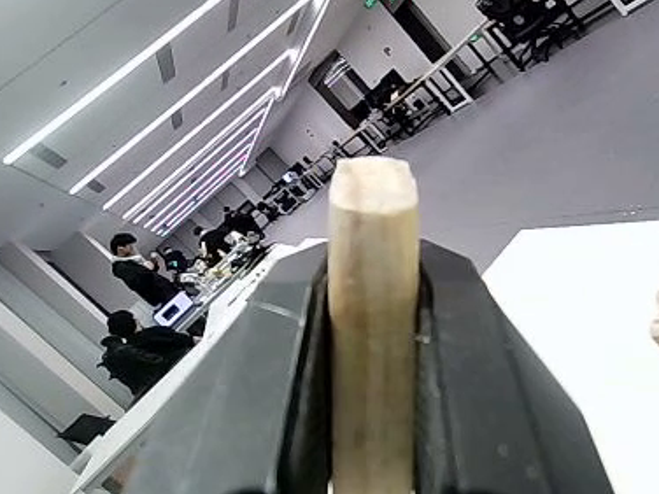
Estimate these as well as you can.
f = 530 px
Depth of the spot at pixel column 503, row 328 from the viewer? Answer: approximately 69 millimeters
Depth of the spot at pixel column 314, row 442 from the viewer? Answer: approximately 74 millimeters
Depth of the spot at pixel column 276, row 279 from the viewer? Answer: approximately 84 millimeters
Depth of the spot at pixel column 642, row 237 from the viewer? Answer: approximately 561 millimeters
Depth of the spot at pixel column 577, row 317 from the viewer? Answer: approximately 546 millimeters
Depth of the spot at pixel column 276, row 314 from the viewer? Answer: approximately 74 millimeters
